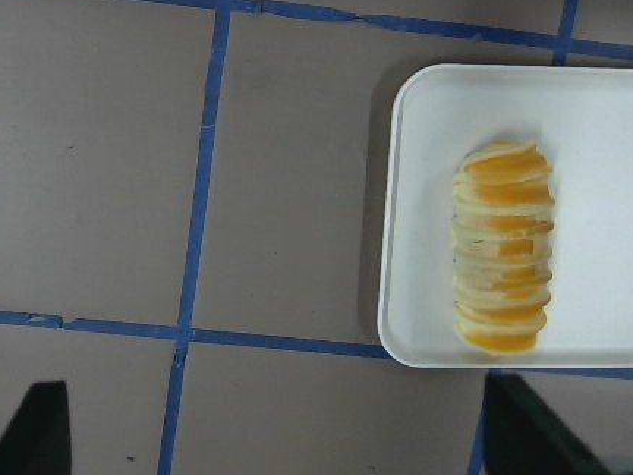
the move, not forward, that aims the claw at the white tray located at <610, 125>?
The move is 266 millimeters right and 43 millimeters up.

How far must you still advance to be level with the white tray located at <610, 125>?
329 millimeters in the pointing direction.

